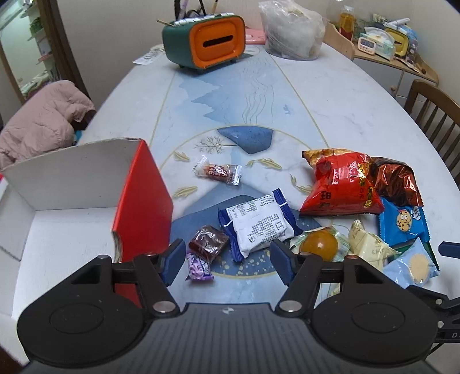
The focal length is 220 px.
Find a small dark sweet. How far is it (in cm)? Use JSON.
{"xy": [208, 242], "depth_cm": 20.4}
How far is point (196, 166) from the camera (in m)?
0.296
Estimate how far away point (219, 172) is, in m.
0.272
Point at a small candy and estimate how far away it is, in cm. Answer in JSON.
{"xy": [401, 223], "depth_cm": 19.1}
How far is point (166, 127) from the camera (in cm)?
36.1
